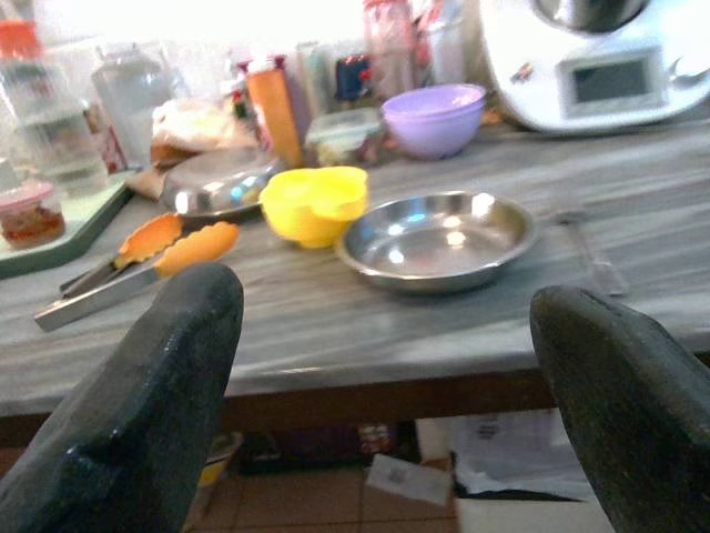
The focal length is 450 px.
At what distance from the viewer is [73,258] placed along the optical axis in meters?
0.54

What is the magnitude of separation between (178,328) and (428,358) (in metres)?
0.24

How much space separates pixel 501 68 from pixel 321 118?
280 millimetres

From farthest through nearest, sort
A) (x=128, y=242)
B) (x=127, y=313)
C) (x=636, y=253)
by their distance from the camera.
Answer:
(x=128, y=242) → (x=127, y=313) → (x=636, y=253)

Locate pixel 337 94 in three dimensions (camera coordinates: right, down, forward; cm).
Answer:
(-3.9, -31.0, 83.3)

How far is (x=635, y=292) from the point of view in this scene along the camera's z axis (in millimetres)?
305

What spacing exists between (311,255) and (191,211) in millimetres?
194

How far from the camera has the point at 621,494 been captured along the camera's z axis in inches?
2.76

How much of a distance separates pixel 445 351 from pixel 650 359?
228mm

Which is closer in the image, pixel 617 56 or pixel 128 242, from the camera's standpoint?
pixel 128 242

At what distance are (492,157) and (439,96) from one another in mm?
132

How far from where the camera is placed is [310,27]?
32.71 inches

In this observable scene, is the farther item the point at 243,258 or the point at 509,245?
the point at 243,258

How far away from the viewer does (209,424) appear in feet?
0.27

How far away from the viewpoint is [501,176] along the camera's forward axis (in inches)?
21.13

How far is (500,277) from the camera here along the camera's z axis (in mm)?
347

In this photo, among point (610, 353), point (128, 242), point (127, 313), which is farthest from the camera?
point (128, 242)

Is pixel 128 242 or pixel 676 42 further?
pixel 676 42

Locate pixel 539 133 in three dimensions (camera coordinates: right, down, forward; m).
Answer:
(0.254, -0.181, 0.631)

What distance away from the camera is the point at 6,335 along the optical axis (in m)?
0.41

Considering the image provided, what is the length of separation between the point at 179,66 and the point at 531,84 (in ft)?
2.16

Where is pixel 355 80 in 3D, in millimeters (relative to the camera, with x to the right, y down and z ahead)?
(-6, -322, 797)

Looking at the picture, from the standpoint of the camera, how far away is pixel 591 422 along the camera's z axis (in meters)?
0.08
